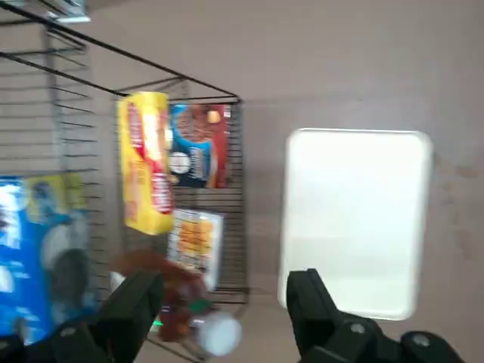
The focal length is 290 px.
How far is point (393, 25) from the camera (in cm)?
52.8
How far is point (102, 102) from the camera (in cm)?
63.0
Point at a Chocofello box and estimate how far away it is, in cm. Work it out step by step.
Location: (199, 125)
Edge pixels: (199, 187), (200, 104)
Span in the image = sqrt((200 - 199)**2 + (187 - 104)**2) = 83 px
Actual span ~ 15.2 cm
Distance = focal length * actual span / span in the image = 290 * 15.2 / 83 = 53.1 cm
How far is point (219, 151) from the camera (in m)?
0.540
